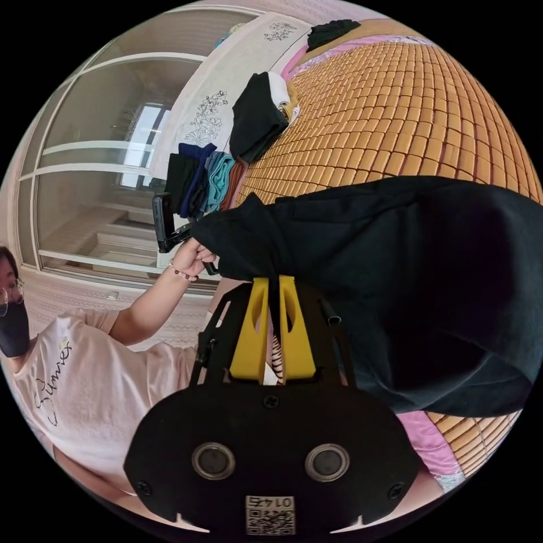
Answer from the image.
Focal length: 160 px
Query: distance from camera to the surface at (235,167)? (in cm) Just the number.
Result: 60.8
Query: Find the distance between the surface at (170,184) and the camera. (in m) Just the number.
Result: 0.615
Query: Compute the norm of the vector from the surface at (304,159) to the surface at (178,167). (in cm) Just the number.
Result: 60.7
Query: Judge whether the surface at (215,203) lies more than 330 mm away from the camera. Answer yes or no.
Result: Yes.
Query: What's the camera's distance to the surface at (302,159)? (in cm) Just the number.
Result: 34.5
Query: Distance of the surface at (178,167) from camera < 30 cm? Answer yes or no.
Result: No.
